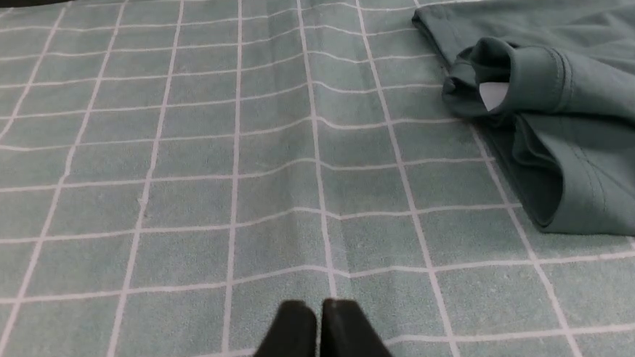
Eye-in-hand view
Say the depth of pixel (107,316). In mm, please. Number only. 284
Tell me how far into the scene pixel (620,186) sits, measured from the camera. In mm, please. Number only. 313
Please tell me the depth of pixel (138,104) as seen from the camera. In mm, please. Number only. 419
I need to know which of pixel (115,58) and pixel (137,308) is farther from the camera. pixel (115,58)
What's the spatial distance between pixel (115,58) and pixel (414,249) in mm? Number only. 275
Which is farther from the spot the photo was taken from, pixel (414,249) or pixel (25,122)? pixel (25,122)
